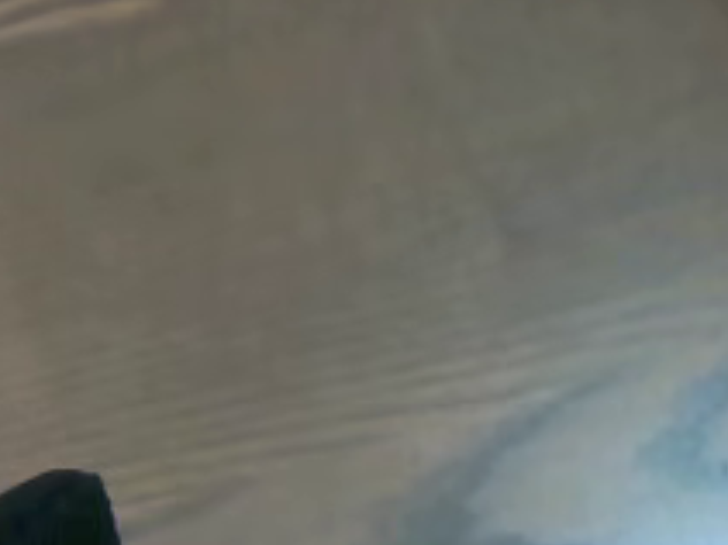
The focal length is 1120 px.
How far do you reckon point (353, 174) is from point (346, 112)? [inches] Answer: 0.9
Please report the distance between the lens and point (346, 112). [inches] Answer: 16.7
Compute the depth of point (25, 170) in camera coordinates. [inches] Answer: 18.4
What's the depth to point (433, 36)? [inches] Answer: 16.2
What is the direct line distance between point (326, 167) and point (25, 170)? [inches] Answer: 4.7
